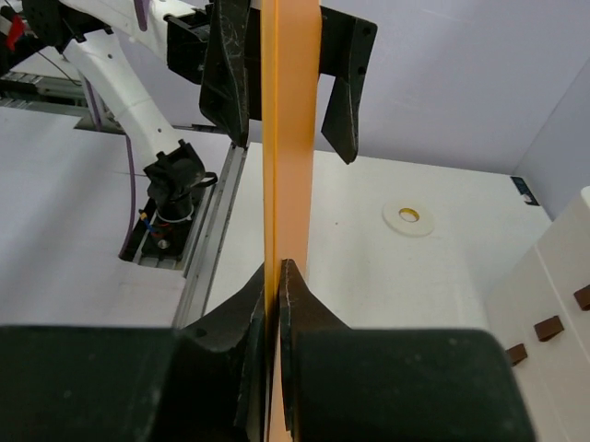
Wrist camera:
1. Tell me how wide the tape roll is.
109 mm.
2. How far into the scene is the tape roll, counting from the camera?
746 mm.
